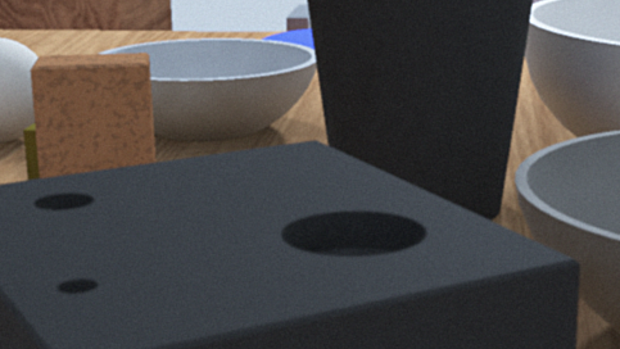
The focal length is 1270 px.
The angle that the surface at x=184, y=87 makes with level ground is 75 degrees.
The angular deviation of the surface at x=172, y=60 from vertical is 25 degrees.
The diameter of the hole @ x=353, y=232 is 0.7 inches.
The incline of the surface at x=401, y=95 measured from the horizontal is 83 degrees.
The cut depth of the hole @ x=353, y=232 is 0.2 inches.
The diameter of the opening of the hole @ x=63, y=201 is 0.3 inches.
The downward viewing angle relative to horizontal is 16 degrees.
